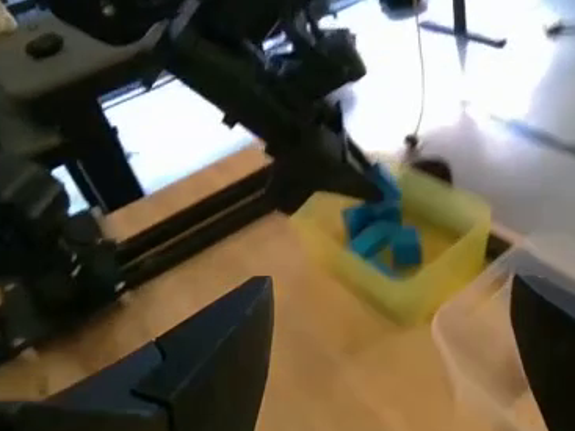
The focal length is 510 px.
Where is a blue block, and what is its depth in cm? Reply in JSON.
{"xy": [408, 254], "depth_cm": 51.5}
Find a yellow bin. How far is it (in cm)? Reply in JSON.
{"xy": [445, 212], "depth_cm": 52.8}
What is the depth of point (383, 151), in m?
2.426
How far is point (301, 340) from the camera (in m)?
0.476
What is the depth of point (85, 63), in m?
0.837
